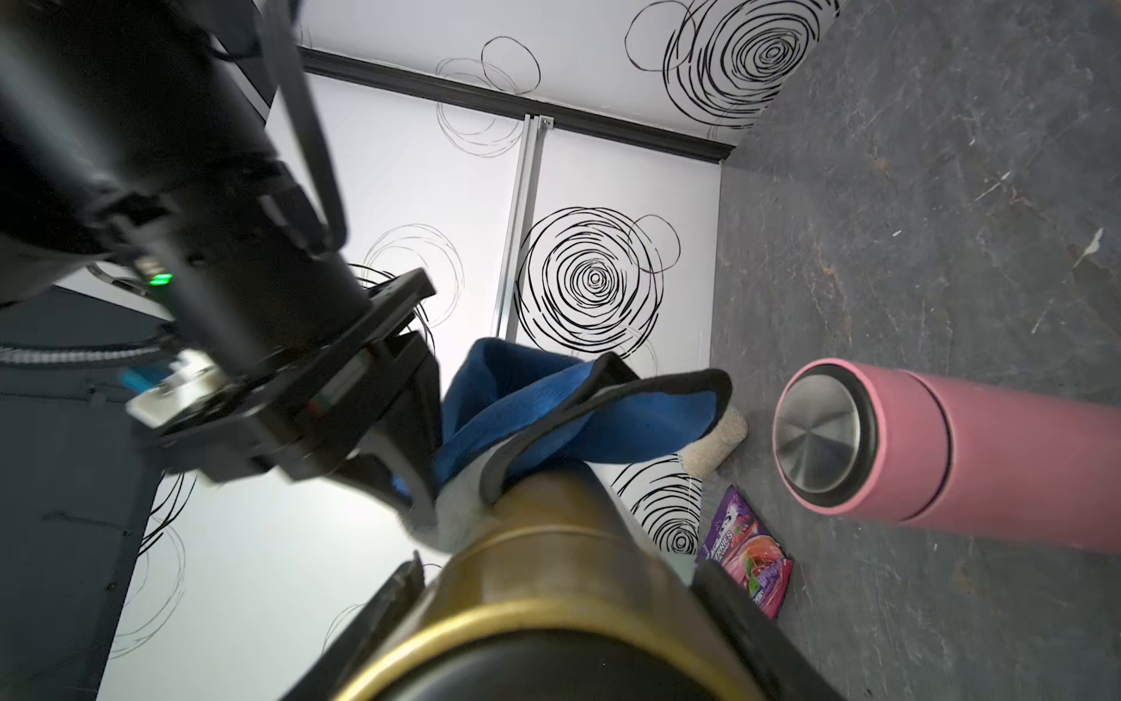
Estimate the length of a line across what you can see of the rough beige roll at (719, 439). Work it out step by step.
Real size ≈ 13.1 cm
Endpoints: (686, 470), (743, 418)
Size in pixels = √((743 − 686)² + (470 − 418)²) = 77 px
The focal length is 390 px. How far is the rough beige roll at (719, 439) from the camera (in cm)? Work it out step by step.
Depth = focal length × real size / size in pixels = 390 × 13.1 / 77 = 66.4 cm
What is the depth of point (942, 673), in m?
0.301
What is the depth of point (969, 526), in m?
0.160
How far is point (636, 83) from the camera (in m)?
0.755
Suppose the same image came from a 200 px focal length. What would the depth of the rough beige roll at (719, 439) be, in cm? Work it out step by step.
Depth = focal length × real size / size in pixels = 200 × 13.1 / 77 = 34.0 cm
